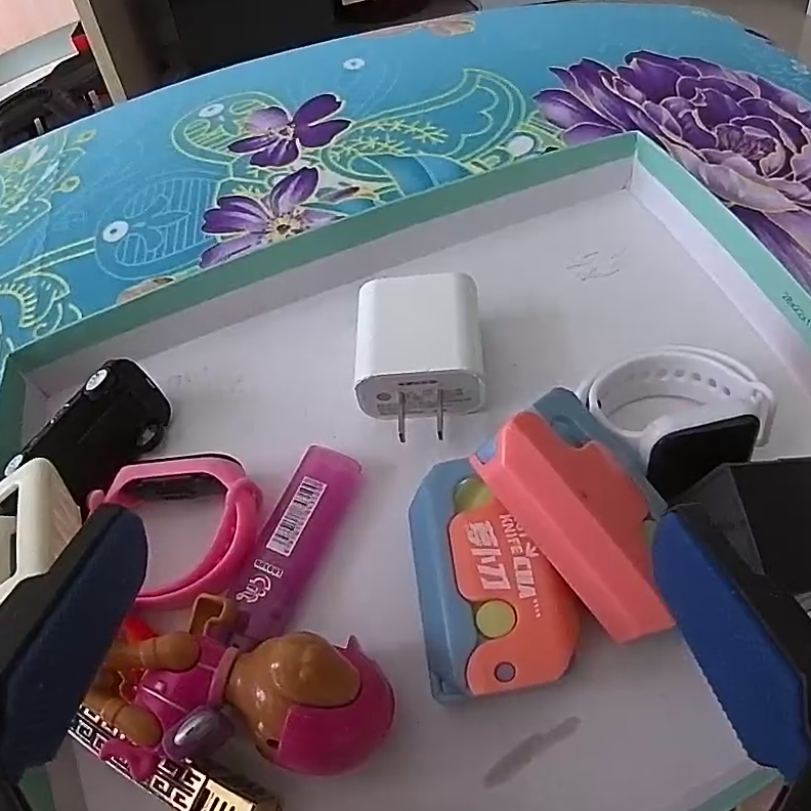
In a horizontally flipped copy of this photo, which side would the white charger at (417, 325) be on compared with the pink watch, left or right?
Answer:
left
Splitting the picture with one vertical line so the pink watch and the white charger land on different sides, which side gets the pink watch: right or left?
Answer:
left
